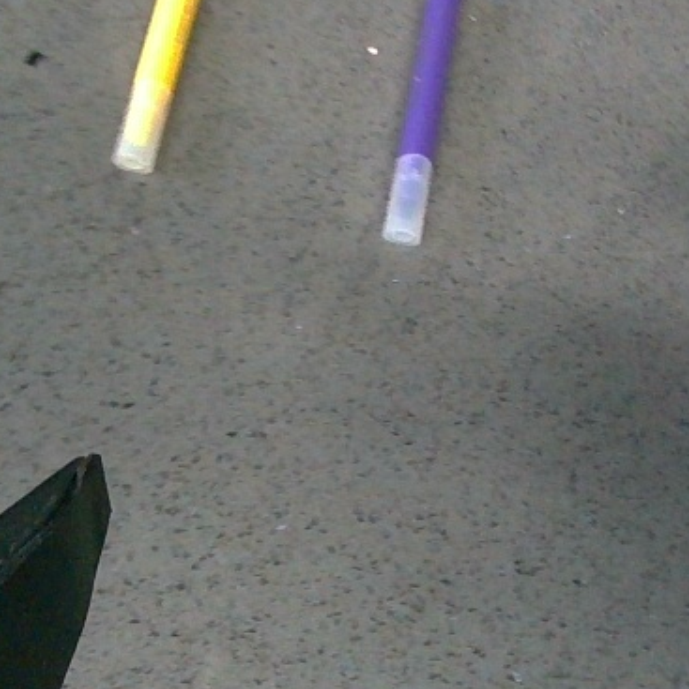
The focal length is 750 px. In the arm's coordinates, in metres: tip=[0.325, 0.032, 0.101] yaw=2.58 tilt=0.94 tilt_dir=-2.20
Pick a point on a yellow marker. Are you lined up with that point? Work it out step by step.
Yellow marker: pixel (177, 0)
Spot straight below the gripper: (300, 594)
Offset right in the image: about -0.064 m
Offset up in the image: about 0.233 m
Image right, in the arm's axes = (cos(yaw), sin(yaw)) = (cos(2.58), sin(2.58)) = (-0.846, 0.533)
Image up, in the arm's axes = (-sin(yaw), cos(yaw)) = (-0.533, -0.846)
Move = offset right * image right + offset up * image up = -0.064 * (-0.846, 0.533) + 0.233 * (-0.533, -0.846) = (-0.070, -0.231) m
Goal = tip + move = (0.325, 0.032) + (-0.070, -0.231) = (0.255, -0.199) m
Distance to move = sqrt((-0.070)^2 + (-0.231)^2) = 0.241 m
Lined up (within 0.02 m)? 0.241 >= 0.02, so no
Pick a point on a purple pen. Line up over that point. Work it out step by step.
Purple pen: pixel (423, 113)
Spot straight below the gripper: (300, 594)
Offset right in the image: about 0.043 m
Offset up in the image: about 0.193 m
Image right, in the arm's axes = (cos(yaw), sin(yaw)) = (cos(2.58), sin(2.58)) = (-0.846, 0.533)
Image up, in the arm's axes = (-sin(yaw), cos(yaw)) = (-0.533, -0.846)
Move = offset right * image right + offset up * image up = 0.043 * (-0.846, 0.533) + 0.193 * (-0.533, -0.846) = (-0.139, -0.140) m
Goal = tip + move = (0.325, 0.032) + (-0.139, -0.140) = (0.186, -0.108) m
Distance to move = sqrt((-0.139)^2 + (-0.140)^2) = 0.197 m
Lined up before the move (within 0.02 m)? 0.197 >= 0.02, so no
